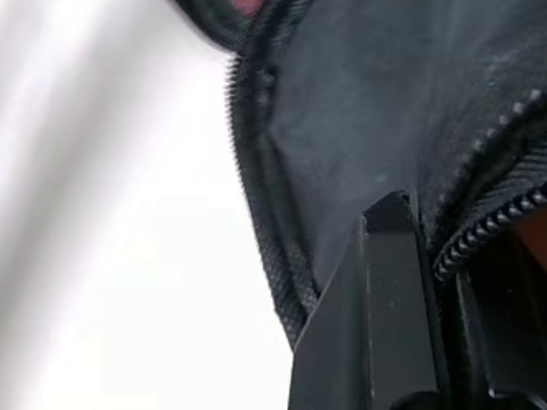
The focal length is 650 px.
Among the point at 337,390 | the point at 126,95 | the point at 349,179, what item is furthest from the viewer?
the point at 126,95

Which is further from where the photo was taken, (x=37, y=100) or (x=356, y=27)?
(x=37, y=100)

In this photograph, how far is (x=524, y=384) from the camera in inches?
2.35

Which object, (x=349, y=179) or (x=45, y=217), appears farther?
(x=45, y=217)

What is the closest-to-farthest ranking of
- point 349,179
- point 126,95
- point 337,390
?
1. point 337,390
2. point 349,179
3. point 126,95

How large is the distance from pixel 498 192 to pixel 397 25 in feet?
0.222

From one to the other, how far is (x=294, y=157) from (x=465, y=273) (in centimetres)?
7.5

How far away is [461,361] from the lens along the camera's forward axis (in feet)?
0.218

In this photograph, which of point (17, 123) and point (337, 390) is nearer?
point (337, 390)

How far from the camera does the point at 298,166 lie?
13.9 centimetres

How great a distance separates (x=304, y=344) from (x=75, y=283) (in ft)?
0.706

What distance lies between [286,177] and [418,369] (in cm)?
8.3

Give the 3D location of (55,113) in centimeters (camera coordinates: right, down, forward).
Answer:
(-10.8, -4.7, 34.1)

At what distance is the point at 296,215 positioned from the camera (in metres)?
0.134

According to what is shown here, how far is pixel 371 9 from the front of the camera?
0.437 ft

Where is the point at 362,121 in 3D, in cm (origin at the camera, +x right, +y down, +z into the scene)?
(1.7, -1.6, 12.4)

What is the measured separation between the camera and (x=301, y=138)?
0.463 ft

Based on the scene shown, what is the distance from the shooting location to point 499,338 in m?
0.063

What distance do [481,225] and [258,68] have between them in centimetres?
10.3

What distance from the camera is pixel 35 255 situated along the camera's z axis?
0.306m

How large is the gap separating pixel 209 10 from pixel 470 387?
17.3 cm

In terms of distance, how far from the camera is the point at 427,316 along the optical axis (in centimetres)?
6.5

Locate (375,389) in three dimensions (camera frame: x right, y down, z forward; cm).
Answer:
(1.0, 1.7, 6.1)
